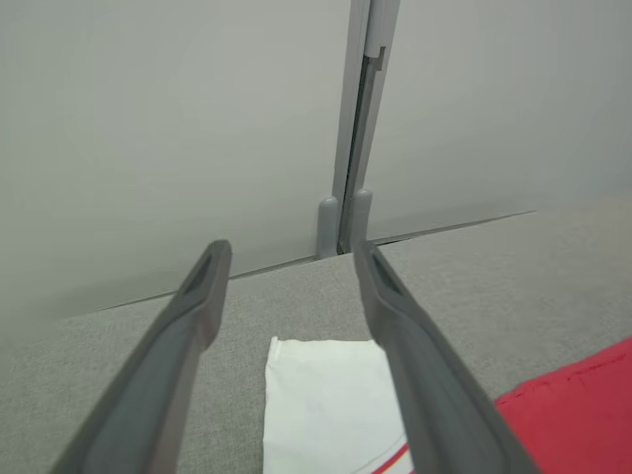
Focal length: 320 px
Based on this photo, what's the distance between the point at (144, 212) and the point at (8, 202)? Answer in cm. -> ~17.8 cm
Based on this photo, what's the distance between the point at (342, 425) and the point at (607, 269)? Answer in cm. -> ~33.2 cm
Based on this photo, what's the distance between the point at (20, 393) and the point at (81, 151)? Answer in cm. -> ~30.6 cm
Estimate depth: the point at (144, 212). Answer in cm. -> ~51.0 cm
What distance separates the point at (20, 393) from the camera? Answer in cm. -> ~25.3 cm
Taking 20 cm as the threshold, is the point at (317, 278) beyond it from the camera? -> yes
